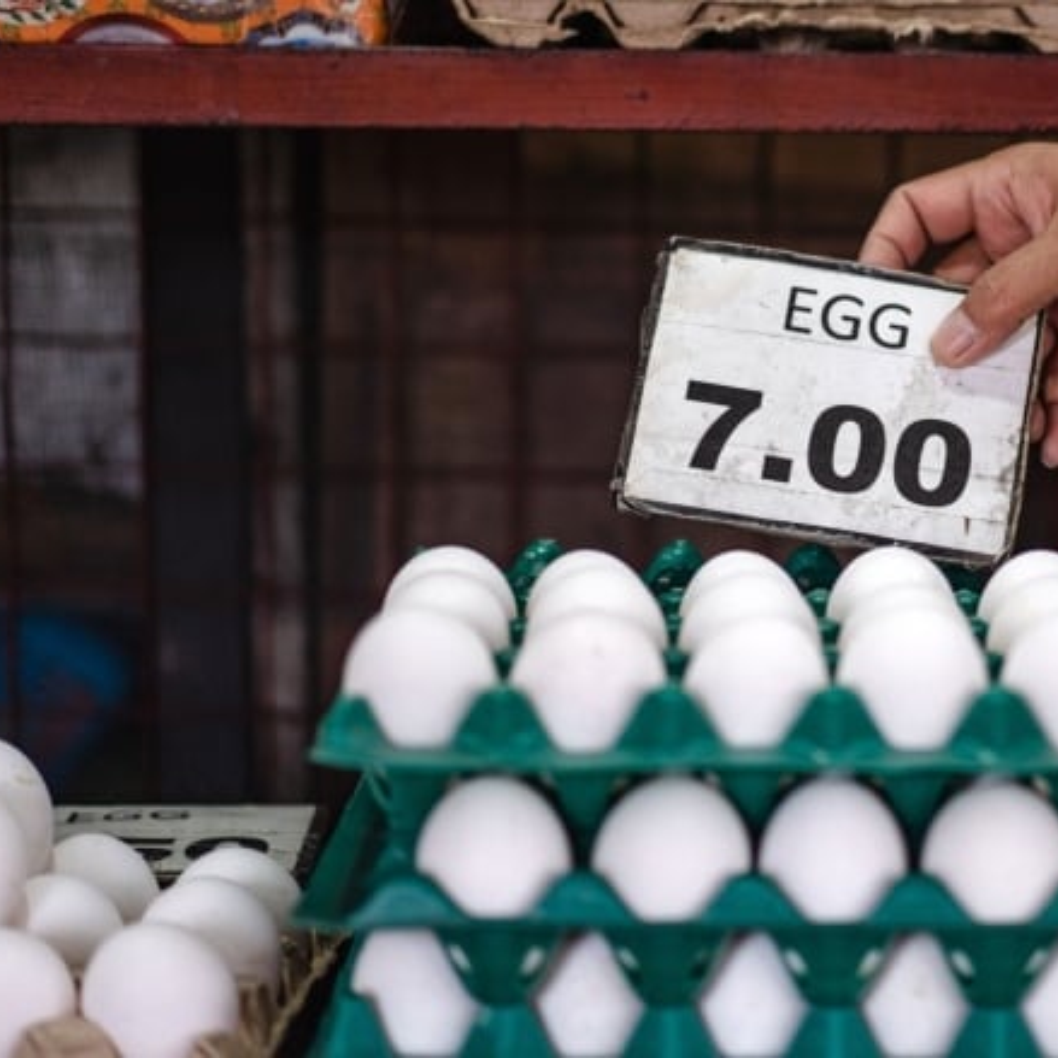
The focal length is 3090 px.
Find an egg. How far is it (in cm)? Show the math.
Pixel: (914, 676)
Edge pixels: (849, 642), (972, 704)
Size in pixels = sqrt((972 - 849)**2 + (704 - 642)**2) = 138 px
Real size ~ 3.7 cm
Depth = focal length * real size / size in pixels = 3090 * 3.7 / 138 = 82.8 cm
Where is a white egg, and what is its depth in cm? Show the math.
Pixel: (492, 847)
Edge pixels: (420, 835), (569, 859)
Size in pixels = sqrt((569 - 420)**2 + (859 - 835)**2) = 151 px
Real size ~ 4.0 cm
Depth = focal length * real size / size in pixels = 3090 * 4.0 / 151 = 81.9 cm
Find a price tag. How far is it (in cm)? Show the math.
Pixel: (823, 408)
Edge pixels: (644, 355), (1025, 461)
Size in pixels = sqrt((1025 - 644)**2 + (461 - 355)**2) = 395 px
Real size ~ 12.9 cm
Depth = focal length * real size / size in pixels = 3090 * 12.9 / 395 = 100.9 cm
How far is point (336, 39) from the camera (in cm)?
98.6
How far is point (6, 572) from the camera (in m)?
1.257
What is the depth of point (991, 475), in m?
1.008
